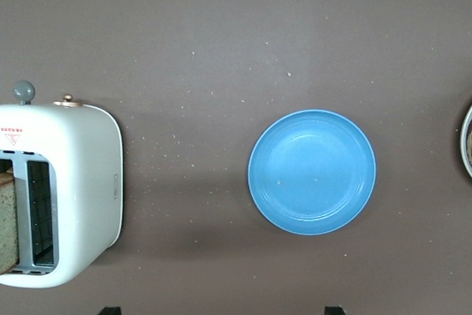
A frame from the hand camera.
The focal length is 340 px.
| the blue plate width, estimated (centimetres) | 19.8 |
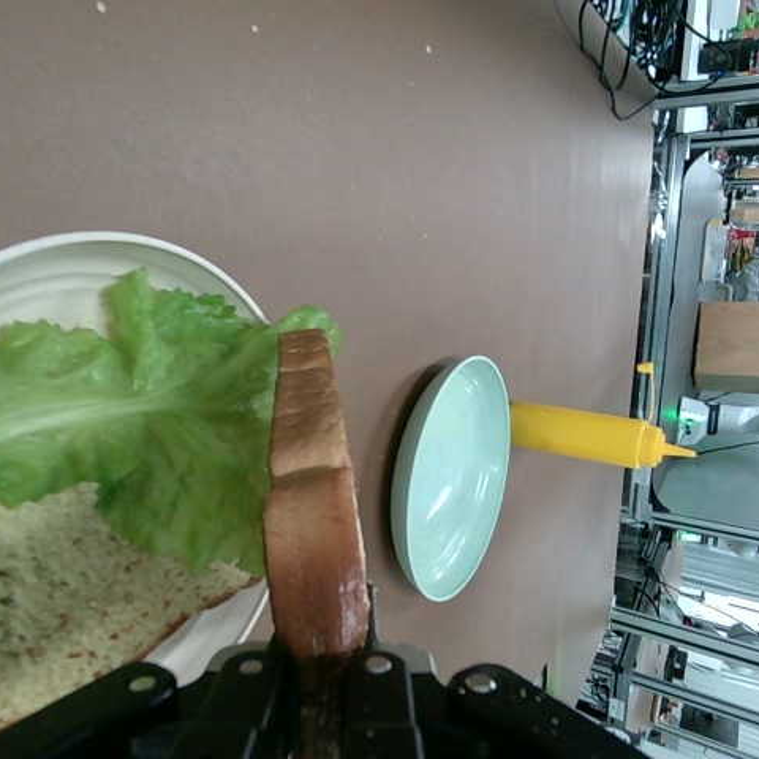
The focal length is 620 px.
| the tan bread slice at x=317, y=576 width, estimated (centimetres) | 1.7 |
